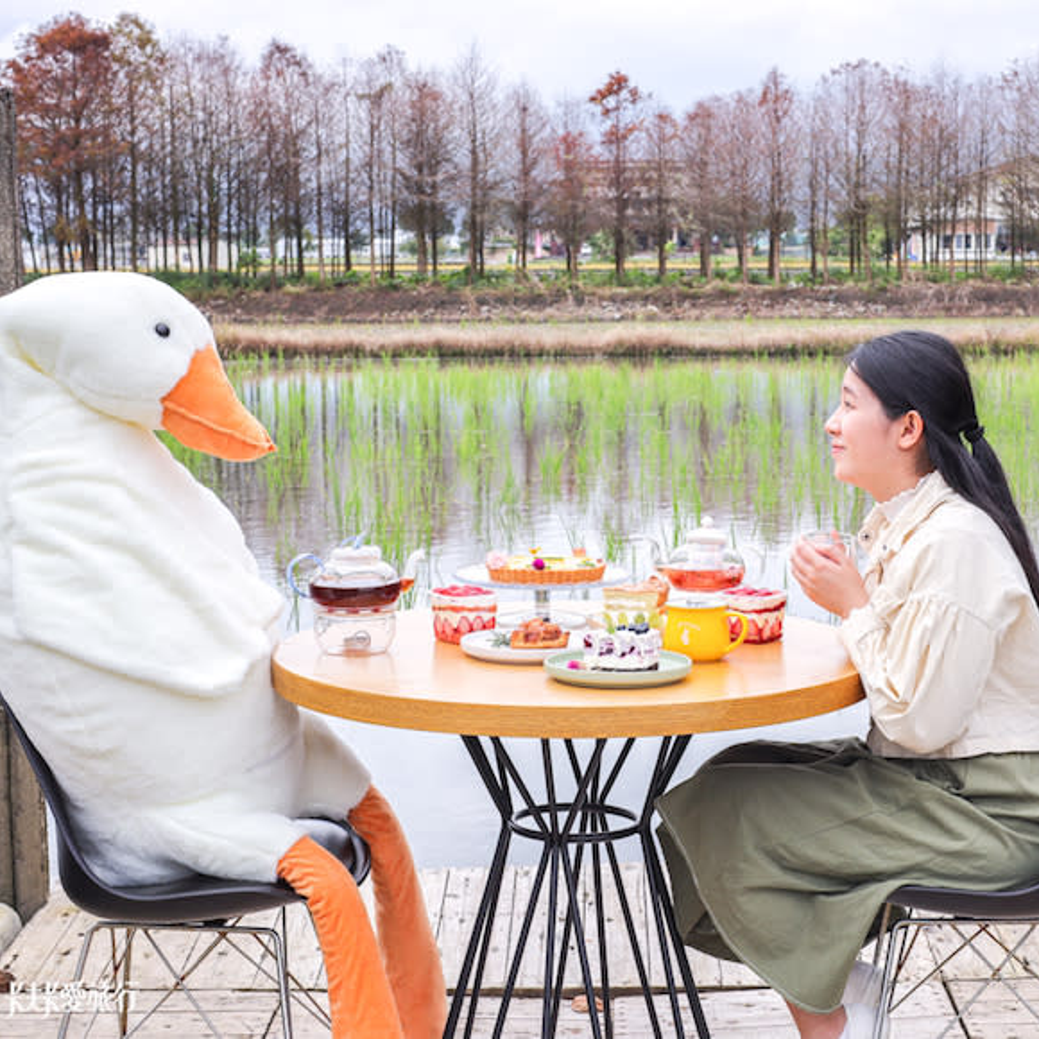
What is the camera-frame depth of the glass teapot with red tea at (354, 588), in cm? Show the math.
Opposite edges: (285, 576), (417, 576)
Real span across the line of sight ≈ 18.3 cm
Apparent span = 417 - 285 = 132 px
Focal length ≈ 1490 px
Depth = focal length * real span / apparent span = 1490 * 18.3 / 132 = 206.6 cm
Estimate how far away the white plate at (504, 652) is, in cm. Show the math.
Opposite edges: (461, 638), (561, 652)
Real span across the line of sight ≈ 13.9 cm
Apparent span = sqrt((561 - 461)^2 + (652 - 638)^2) = 101 px
Depth = focal length * real span / apparent span = 1490 * 13.9 / 101 = 205.1 cm
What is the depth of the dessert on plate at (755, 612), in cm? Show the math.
Opposite edges: (723, 595), (787, 595)
Real span across the line of sight ≈ 9.3 cm
Apparent span = 787 - 723 = 64 px
Depth = focal length * real span / apparent span = 1490 * 9.3 / 64 = 216.5 cm
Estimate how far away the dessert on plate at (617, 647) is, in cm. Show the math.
Opposite edges: (582, 650), (662, 650)
Real span across the line of sight ≈ 10.2 cm
Apparent span = 662 - 582 = 80 px
Depth = focal length * real span / apparent span = 1490 * 10.2 / 80 = 190.0 cm
